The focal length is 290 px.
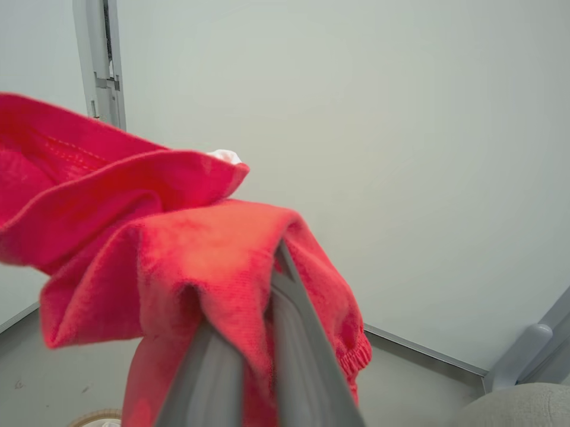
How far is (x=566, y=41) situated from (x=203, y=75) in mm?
557

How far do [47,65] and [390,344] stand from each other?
945mm

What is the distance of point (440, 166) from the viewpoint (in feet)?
1.694

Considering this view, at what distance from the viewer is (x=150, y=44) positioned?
564 mm

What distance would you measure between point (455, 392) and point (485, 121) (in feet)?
1.908

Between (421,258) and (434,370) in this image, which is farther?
(434,370)

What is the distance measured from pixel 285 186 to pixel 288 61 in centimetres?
23.6

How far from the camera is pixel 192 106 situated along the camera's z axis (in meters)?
0.603

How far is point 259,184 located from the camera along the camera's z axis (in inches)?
24.92

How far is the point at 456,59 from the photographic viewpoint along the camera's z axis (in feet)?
1.456

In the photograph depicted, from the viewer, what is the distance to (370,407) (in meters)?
0.612

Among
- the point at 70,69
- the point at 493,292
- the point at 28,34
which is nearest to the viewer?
the point at 28,34

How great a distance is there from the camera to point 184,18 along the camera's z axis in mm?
519

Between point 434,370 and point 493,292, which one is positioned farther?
point 434,370

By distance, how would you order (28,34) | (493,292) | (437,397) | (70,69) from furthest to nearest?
(437,397) > (493,292) > (70,69) > (28,34)

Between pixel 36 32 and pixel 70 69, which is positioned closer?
pixel 36 32

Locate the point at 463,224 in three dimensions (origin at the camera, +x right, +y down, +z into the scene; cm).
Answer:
(31.0, 1.9, 54.4)

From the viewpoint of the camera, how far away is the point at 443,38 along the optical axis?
1.428 ft

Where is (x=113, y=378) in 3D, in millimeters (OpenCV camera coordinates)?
(-341, 332, 539)

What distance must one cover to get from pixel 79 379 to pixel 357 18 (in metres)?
0.814

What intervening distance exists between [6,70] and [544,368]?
42.65 inches

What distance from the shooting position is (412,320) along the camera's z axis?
657 millimetres

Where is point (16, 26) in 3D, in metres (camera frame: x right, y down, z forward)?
(-0.404, -0.286, 0.376)
